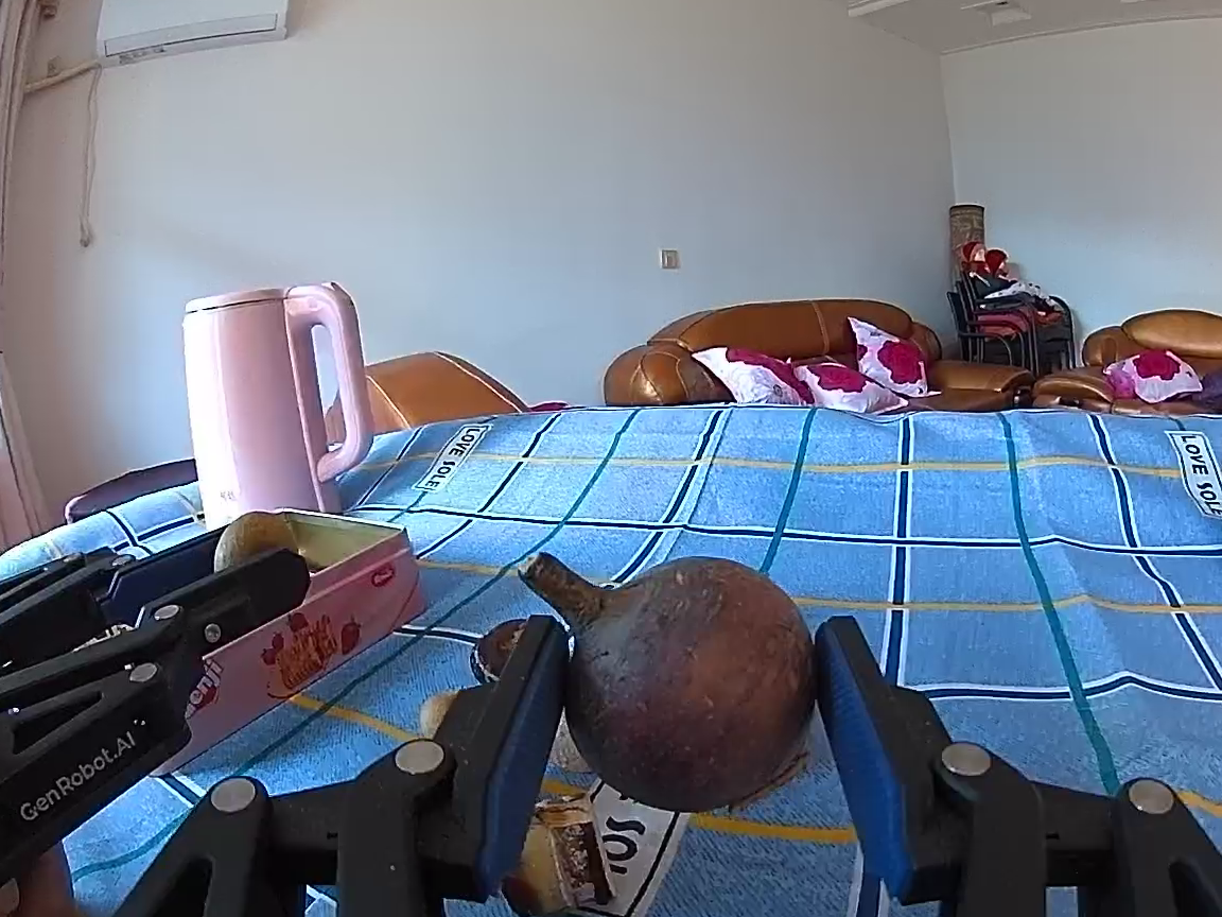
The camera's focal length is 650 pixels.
how wide the large brown fruit at (693,662) is?
A. 0.042 m
B. 0.023 m
-> A
What's the depth of the large brown fruit at (693,662) in this frame?
A. 0.101 m
B. 0.423 m
C. 0.867 m
D. 0.206 m
-> A
